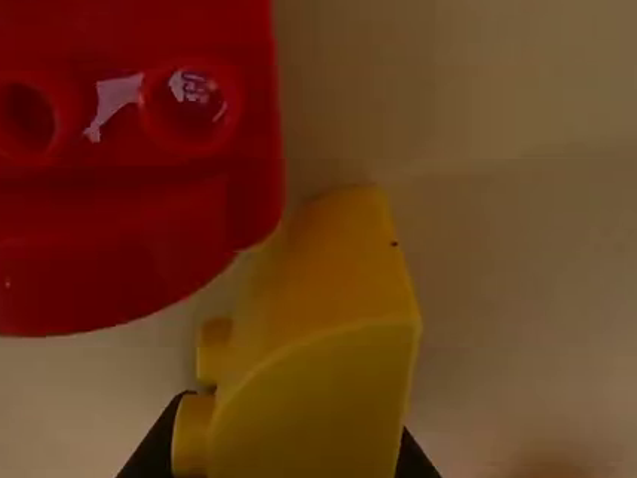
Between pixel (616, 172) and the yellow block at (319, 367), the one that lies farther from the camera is pixel (616, 172).
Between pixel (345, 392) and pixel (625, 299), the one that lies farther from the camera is pixel (625, 299).
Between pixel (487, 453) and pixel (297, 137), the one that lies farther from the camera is pixel (487, 453).
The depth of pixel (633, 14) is 7.1 cm.
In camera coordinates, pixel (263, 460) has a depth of 6.4 cm.
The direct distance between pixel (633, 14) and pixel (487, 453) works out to 7.5 cm.
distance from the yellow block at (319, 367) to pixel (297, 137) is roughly 3.4 cm
